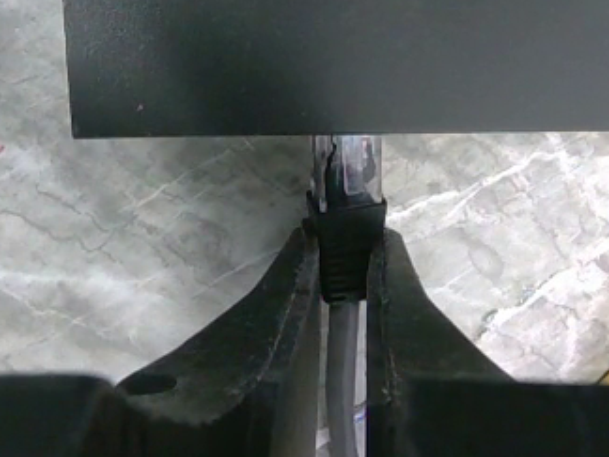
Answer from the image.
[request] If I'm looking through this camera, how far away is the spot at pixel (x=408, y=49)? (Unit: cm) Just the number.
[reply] 11.2
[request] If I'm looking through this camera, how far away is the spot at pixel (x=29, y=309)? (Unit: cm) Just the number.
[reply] 14.9
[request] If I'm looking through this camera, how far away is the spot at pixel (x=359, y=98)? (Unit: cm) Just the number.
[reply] 11.5
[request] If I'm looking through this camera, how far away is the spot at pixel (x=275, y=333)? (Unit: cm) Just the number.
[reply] 9.2
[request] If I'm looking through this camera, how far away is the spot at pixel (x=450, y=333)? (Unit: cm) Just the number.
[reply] 9.1
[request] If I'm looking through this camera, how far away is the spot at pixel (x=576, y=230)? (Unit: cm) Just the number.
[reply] 16.5
